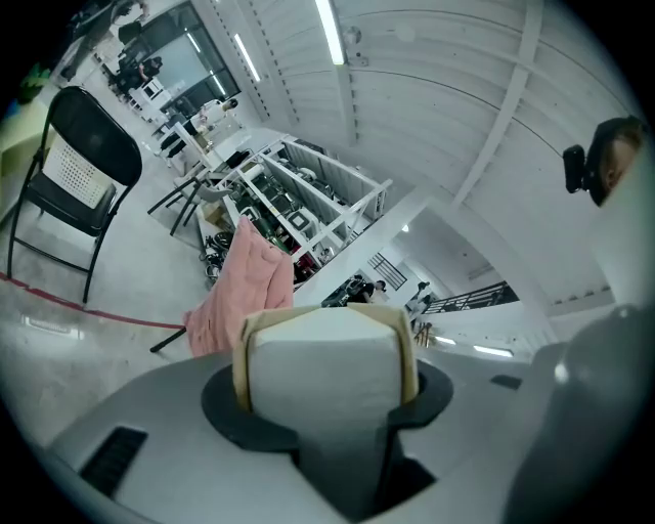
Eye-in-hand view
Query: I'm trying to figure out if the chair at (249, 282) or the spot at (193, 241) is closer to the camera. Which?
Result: The chair at (249, 282)
